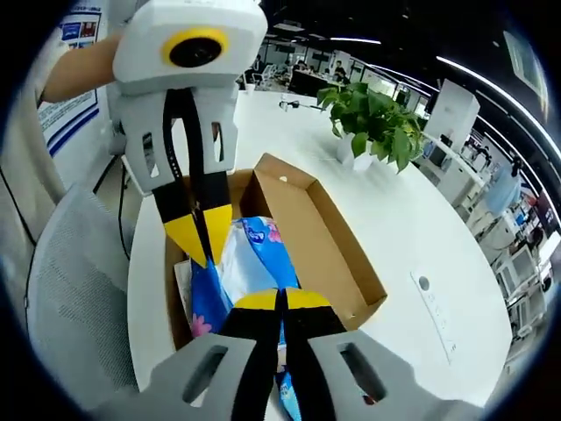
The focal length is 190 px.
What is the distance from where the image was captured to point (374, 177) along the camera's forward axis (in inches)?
23.55

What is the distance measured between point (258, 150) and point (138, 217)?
16.13 inches

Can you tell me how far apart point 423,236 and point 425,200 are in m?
0.243

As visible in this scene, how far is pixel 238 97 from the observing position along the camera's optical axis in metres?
1.092

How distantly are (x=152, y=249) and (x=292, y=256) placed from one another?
0.259 meters

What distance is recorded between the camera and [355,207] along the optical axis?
0.459 metres

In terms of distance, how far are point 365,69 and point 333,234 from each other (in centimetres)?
691.2

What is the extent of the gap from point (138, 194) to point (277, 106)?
137.9 centimetres

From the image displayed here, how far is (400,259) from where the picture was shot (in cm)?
35.9

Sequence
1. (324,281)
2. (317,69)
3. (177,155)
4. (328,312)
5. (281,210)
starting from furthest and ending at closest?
1. (317,69)
2. (177,155)
3. (281,210)
4. (324,281)
5. (328,312)

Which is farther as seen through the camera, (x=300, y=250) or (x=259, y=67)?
(x=259, y=67)

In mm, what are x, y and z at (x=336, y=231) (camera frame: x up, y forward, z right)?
(-48, 352, 108)

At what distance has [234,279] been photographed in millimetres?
140

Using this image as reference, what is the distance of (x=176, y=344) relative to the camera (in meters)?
0.127

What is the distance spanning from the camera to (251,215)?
1.166ft

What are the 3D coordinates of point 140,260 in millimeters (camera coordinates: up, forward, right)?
(-97, 254, -256)

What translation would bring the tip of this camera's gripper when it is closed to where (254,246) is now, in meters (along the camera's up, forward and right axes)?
(0.023, 0.025, -0.034)

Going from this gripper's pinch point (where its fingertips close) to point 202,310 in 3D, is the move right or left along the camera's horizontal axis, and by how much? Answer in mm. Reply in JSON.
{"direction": "left", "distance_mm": 74}

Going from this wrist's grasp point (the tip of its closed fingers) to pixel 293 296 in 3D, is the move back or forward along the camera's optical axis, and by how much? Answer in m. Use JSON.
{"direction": "back", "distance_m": 0.033}

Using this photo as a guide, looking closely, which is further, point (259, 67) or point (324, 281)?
point (259, 67)

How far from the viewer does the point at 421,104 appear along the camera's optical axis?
380.3 cm

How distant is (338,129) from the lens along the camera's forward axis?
62.6 centimetres

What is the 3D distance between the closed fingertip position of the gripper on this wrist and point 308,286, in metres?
0.091

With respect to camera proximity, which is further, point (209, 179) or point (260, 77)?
point (260, 77)

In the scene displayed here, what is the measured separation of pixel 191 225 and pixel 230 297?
0.060 metres

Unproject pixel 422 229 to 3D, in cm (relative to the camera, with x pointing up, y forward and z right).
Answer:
(-6.8, 45.0, 44.1)

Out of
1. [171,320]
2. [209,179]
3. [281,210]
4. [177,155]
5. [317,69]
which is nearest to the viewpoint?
[209,179]
